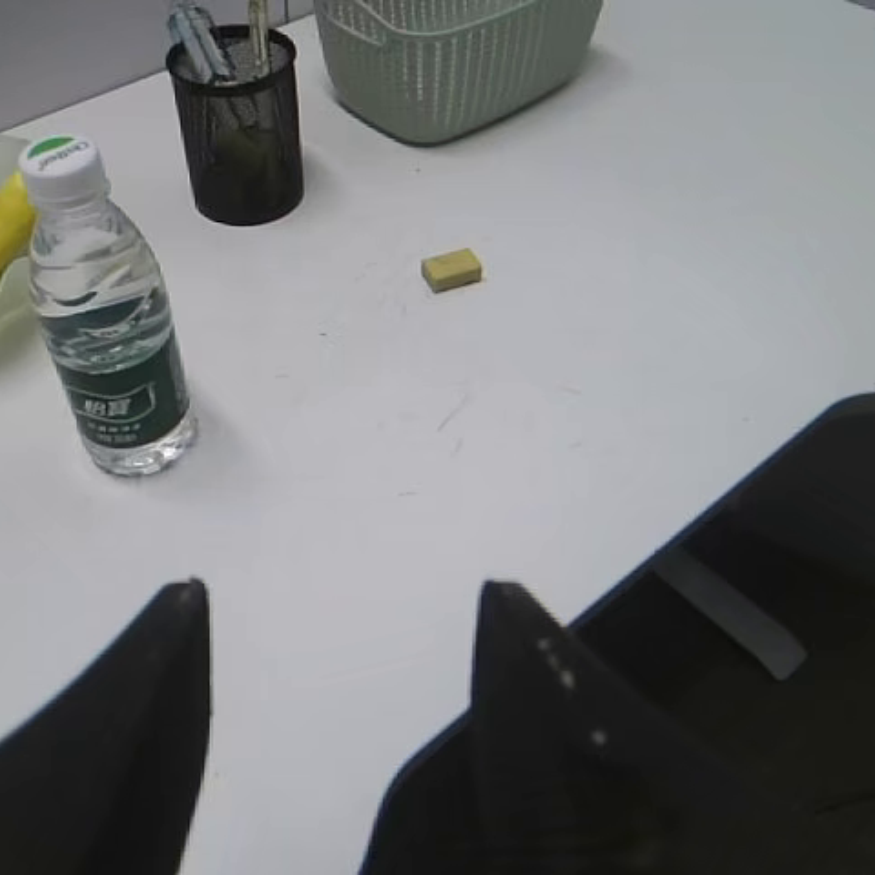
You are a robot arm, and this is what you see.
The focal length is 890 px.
The camera is separated from the yellow eraser by 53.5 centimeters.
Only counting the approach direction, the bottle is forward of the fingertip plane by 25.9 centimeters.
